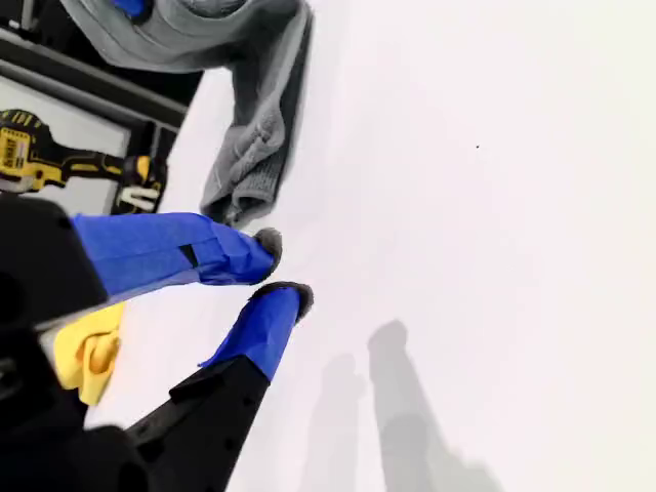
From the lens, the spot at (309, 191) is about 24.3 centimetres away.
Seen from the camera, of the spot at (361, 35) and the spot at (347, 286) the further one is the spot at (361, 35).
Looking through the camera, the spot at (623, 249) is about 10.7 centimetres away.
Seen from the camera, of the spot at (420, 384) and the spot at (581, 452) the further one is the spot at (420, 384).
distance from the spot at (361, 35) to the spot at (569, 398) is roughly 20.2 centimetres
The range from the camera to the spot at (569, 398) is 10.9 centimetres.
